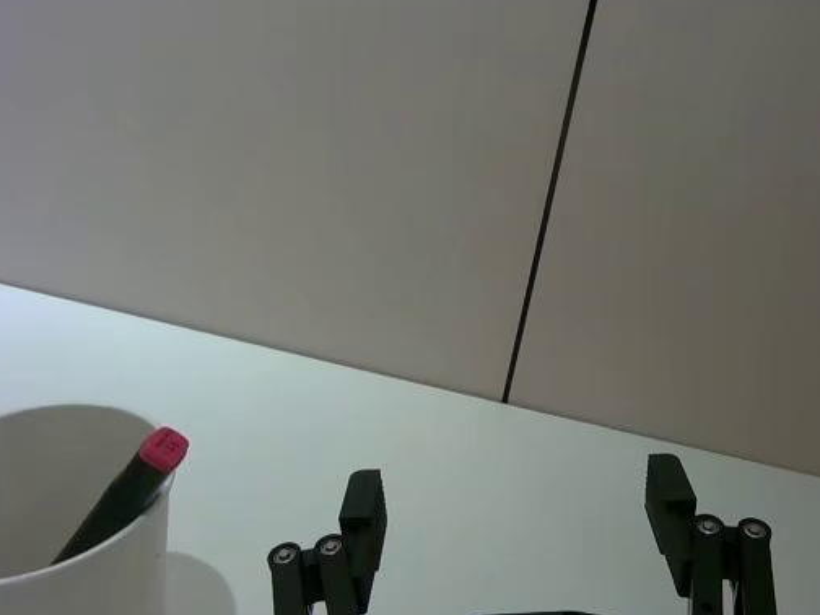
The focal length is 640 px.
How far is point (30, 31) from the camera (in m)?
0.414
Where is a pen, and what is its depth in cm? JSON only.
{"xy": [126, 485], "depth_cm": 21.6}
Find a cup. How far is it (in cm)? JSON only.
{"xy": [64, 602], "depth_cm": 21.2}
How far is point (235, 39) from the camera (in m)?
0.392
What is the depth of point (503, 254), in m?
0.424
